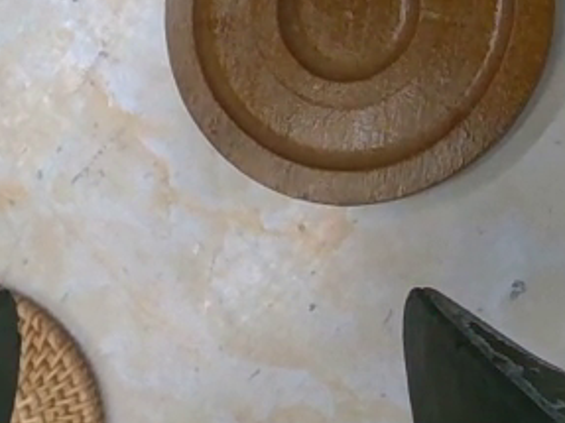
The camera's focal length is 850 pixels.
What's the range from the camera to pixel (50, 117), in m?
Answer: 0.282 m.
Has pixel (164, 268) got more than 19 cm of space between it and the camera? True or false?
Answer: true
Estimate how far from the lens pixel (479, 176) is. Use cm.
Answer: Around 24.0 cm.
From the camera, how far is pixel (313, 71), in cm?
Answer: The camera is 24.4 cm from pixel (313, 71).
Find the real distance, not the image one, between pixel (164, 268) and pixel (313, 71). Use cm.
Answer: Around 8.0 cm.
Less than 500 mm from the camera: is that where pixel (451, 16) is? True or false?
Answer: true
